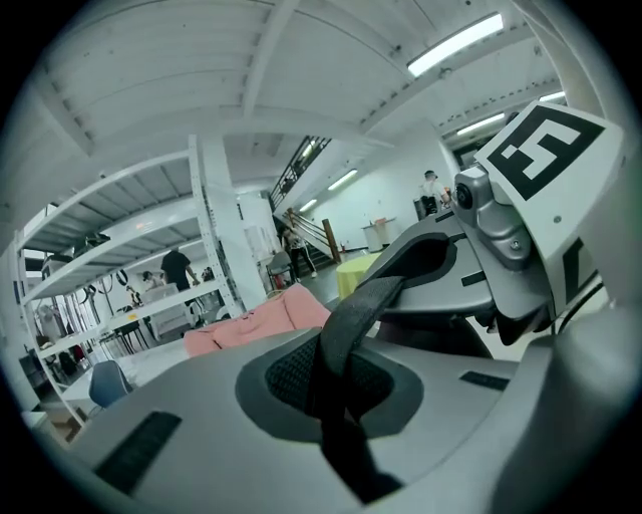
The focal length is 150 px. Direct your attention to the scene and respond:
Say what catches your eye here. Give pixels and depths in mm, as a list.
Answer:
- black backpack strap [341,370]: 72 mm

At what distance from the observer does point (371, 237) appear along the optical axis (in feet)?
13.679

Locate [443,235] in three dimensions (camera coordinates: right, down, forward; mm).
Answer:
(93, -15, 98)

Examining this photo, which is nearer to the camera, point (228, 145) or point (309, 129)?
point (309, 129)

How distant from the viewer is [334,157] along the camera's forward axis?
3.158 m

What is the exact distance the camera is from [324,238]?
463.2cm

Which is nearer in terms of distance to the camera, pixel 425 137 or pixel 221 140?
pixel 221 140

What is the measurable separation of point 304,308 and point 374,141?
11.011ft

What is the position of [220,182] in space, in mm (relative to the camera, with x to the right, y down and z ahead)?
(-927, -658, 1133)

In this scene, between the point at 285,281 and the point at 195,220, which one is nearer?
the point at 195,220

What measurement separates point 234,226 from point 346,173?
3.890 metres

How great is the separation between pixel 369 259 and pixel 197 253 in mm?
6594

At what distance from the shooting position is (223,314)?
1.300m

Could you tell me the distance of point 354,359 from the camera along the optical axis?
2.79 inches

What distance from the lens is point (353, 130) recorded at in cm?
219.4

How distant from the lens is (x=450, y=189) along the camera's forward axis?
2431 millimetres

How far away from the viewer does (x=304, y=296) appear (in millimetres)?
766

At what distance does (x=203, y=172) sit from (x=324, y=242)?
144.66 inches
